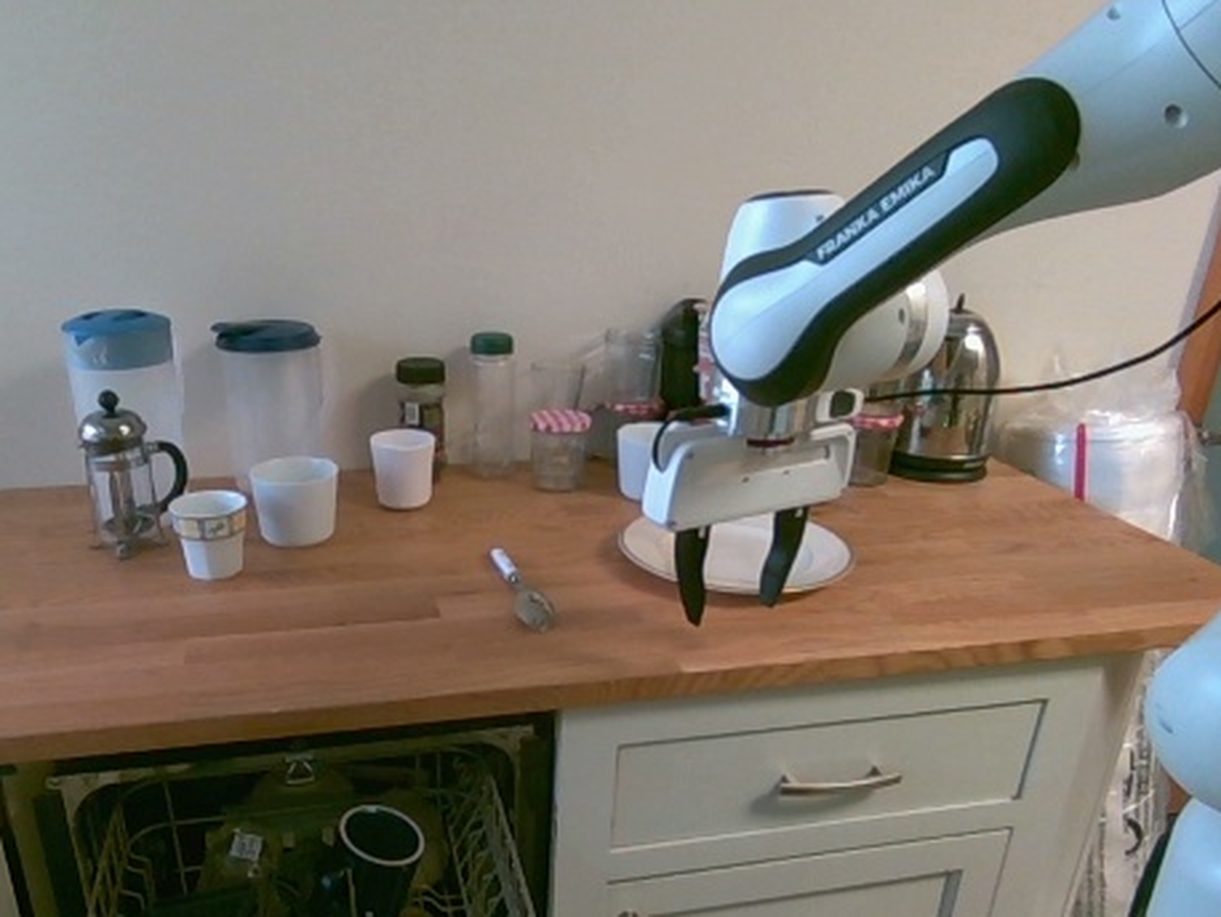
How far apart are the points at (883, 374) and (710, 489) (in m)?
0.163
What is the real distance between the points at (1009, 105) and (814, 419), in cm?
31.0
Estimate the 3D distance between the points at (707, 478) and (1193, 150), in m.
0.380
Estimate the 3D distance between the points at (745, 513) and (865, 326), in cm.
21.6
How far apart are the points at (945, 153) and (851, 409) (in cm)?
30.3
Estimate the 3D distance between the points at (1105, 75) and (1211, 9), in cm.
5.0
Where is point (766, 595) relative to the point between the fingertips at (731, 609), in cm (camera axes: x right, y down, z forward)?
3.5, -1.2, 1.6
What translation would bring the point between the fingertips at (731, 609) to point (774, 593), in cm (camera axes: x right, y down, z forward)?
4.0, -1.4, 0.6
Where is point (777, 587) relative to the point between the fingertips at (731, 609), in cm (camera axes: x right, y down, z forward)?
4.1, -1.9, 0.2
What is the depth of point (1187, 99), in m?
0.530
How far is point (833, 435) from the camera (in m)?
0.887
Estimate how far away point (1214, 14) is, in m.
0.505
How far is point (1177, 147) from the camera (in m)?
0.548
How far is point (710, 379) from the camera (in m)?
0.856
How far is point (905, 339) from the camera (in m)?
0.727
